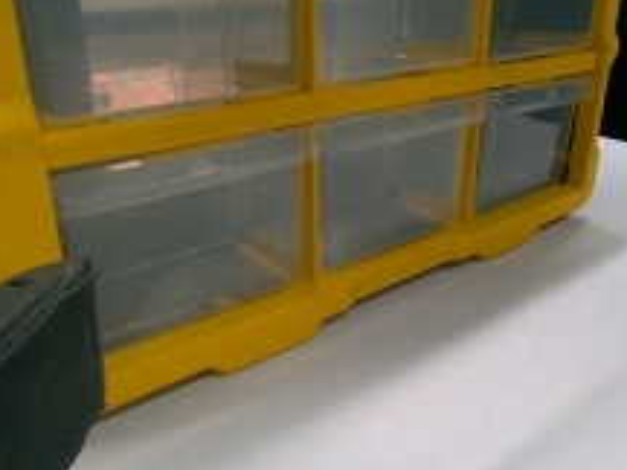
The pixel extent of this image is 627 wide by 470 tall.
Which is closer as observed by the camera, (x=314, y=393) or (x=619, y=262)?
(x=314, y=393)

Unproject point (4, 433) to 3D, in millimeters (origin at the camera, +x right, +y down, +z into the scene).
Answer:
(-35, 22, 71)

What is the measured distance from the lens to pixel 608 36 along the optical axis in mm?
413

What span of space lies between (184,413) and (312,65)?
0.157 meters

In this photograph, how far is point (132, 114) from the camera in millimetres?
231

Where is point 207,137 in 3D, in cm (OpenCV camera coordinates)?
(-4.1, -3.8, 24.8)

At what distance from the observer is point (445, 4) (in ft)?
1.060

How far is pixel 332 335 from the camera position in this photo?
0.317 metres

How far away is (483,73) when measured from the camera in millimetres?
347

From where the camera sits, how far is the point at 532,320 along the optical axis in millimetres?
330

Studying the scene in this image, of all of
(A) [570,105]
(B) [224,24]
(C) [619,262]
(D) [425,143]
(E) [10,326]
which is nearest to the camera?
(E) [10,326]

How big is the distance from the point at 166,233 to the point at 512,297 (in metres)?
0.198

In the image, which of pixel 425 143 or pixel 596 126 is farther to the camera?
pixel 596 126

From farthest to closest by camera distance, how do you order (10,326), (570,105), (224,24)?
(570,105) → (224,24) → (10,326)

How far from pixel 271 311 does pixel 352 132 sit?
92 millimetres

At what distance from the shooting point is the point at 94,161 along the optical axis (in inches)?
8.69

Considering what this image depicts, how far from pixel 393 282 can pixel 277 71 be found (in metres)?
0.139

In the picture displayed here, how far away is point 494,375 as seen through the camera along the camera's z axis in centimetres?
28.6

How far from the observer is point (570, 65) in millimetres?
396

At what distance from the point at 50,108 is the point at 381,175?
0.572 ft

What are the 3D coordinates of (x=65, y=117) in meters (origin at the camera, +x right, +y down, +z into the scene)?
(-0.084, -0.040, 0.216)

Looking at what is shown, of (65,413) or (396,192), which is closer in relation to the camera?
(65,413)

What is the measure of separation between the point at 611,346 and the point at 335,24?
204mm
